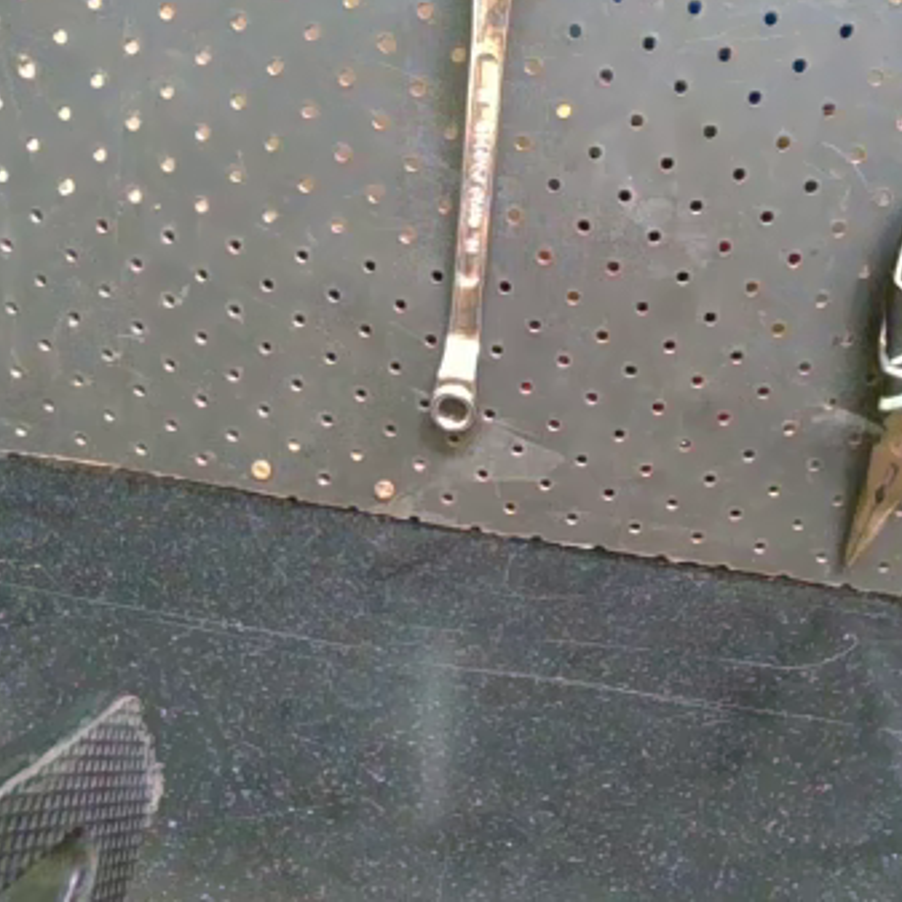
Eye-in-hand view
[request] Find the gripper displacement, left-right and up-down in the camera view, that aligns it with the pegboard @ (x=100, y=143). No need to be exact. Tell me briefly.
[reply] 7 in to the left and 1 in up to line up with the pegboard @ (x=100, y=143).
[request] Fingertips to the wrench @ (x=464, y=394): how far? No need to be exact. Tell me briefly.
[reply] 10 in away.
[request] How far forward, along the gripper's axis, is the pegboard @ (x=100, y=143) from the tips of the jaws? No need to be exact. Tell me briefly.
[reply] I'd say 10 in.
